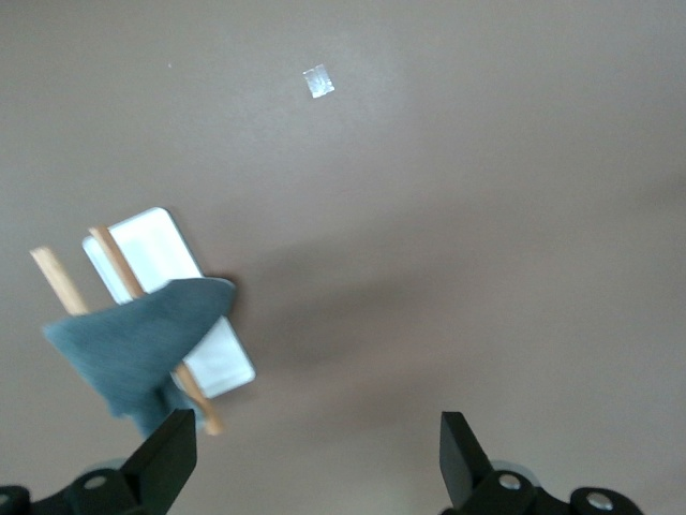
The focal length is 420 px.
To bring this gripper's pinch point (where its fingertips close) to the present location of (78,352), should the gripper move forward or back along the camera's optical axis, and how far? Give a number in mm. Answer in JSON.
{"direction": "forward", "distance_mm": 197}

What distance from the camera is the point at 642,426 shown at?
58.9 centimetres

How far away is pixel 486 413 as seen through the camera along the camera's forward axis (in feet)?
1.867

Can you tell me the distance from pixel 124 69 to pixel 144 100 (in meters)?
0.036

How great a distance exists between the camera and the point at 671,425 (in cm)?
59.1

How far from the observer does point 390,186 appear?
0.492 m

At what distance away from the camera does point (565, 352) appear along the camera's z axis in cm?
55.5

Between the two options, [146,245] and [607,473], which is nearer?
[146,245]

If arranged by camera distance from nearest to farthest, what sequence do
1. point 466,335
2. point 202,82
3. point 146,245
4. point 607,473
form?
point 202,82 < point 146,245 < point 466,335 < point 607,473

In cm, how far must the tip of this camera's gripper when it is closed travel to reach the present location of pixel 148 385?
28.5

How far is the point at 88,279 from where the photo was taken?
49.6 centimetres

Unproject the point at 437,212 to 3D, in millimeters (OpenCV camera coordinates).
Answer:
(110, -59, 502)

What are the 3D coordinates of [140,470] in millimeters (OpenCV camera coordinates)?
(-57, 57, 114)

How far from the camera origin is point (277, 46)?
0.450 m

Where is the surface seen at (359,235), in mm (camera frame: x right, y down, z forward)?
(16, -32, 503)

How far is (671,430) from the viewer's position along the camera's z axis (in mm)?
593

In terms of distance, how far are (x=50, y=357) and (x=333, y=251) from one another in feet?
1.240

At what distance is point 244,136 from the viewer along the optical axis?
0.470m

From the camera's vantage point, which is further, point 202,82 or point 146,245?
point 146,245

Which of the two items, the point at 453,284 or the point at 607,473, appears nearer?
the point at 453,284

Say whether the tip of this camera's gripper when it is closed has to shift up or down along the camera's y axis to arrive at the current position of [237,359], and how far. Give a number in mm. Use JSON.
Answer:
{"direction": "down", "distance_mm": 62}

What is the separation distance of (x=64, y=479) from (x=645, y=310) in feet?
2.656

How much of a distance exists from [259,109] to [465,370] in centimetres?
41.5

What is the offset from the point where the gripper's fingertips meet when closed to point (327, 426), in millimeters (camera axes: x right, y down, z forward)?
(-15, 160, 395)

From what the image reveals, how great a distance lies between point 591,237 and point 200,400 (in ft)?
1.636

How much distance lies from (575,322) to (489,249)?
0.160 m

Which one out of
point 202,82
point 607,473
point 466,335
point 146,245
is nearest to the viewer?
point 202,82
